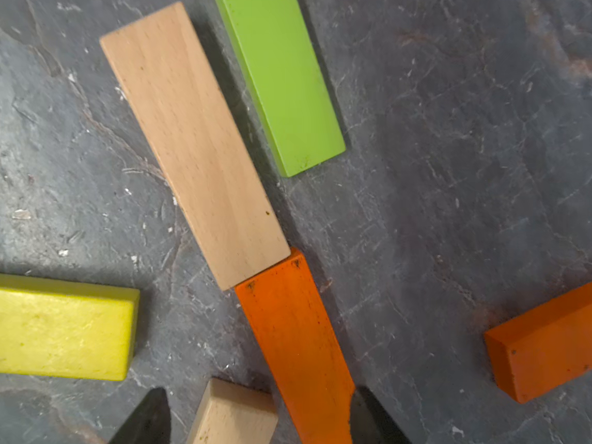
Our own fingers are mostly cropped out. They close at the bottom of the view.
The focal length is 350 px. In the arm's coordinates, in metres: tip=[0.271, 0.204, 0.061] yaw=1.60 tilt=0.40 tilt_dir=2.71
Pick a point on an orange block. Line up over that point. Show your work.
Orange block: at (280, 298)
Where the gripper would land: (238, 328)
Gap right in the image ~ 0.015 m
Gap up in the image ~ 0.017 m
Image right, in the arm's axes = (cos(yaw), sin(yaw)) = (cos(1.60), sin(1.60)) = (-0.029, 1.000)
Image up, in the arm's axes = (-sin(yaw), cos(yaw)) = (-1.000, -0.029)
Move = gap right * image right + gap up * image up = 0.015 * (-0.029, 1.000) + 0.017 * (-1.000, -0.029) = (-0.017, 0.015) m
Target = tip + move = (0.271, 0.204) + (-0.017, 0.015) = (0.254, 0.219) m
Distance to move = sqrt((-0.017)**2 + 0.015**2) = 0.023 m
Already lined up (within 0.02 m)? 0.023 >= 0.02, so no
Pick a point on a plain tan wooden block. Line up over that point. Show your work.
Plain tan wooden block: at (156, 57)
Where the gripper would land: (238, 328)
Gap right in the image ~ -0.029 m
Gap up in the image ~ 0.098 m
Image right, in the arm's axes = (cos(yaw), sin(yaw)) = (cos(1.60), sin(1.60)) = (-0.029, 1.000)
Image up, in the arm's axes = (-sin(yaw), cos(yaw)) = (-1.000, -0.029)
Move = gap right * image right + gap up * image up = -0.029 * (-0.029, 1.000) + 0.098 * (-1.000, -0.029) = (-0.097, -0.032) m
Target = tip + move = (0.271, 0.204) + (-0.097, -0.032) = (0.174, 0.172) m
Distance to move = sqrt((-0.097)**2 + (-0.032)**2) = 0.102 m
Already lined up (within 0.02 m)? 0.102 >= 0.02, so no
